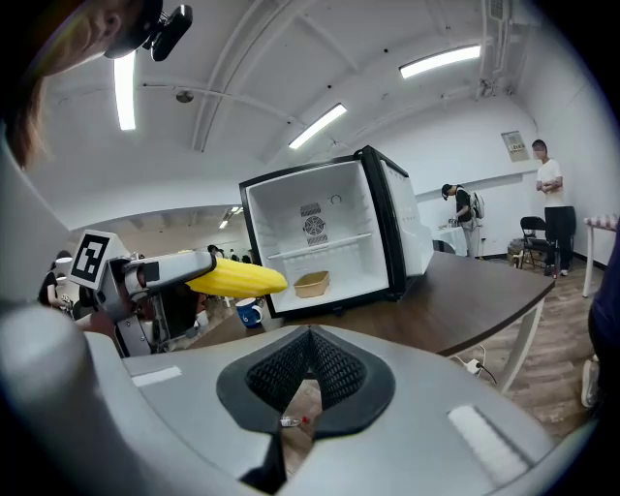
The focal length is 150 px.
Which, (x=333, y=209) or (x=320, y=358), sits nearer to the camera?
(x=320, y=358)

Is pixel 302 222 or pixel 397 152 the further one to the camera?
pixel 397 152

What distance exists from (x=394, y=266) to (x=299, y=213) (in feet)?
1.466

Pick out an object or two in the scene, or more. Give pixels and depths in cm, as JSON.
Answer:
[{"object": "fridge", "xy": [325, 237], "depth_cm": 65.3}, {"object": "corn", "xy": [237, 279], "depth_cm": 17.6}]

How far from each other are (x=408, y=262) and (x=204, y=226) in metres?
5.545

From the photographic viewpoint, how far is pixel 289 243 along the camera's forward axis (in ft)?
2.168

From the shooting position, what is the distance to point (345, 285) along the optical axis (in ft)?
1.788

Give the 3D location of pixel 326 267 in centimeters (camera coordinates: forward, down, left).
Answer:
(66.1, 8.4, -7.6)

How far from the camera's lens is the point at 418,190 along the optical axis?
8.200 feet

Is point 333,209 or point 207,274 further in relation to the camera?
point 333,209

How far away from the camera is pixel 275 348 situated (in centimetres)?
7.4

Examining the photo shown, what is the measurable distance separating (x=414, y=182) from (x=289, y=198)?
3174 millimetres

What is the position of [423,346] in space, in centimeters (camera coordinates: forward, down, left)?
(21.8, 19.5, -22.8)

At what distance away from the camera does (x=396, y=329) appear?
299mm

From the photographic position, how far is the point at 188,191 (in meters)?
2.222

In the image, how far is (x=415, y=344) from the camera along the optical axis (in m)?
0.233

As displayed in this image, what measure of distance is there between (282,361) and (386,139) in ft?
13.069

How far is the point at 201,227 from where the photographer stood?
13.800 feet
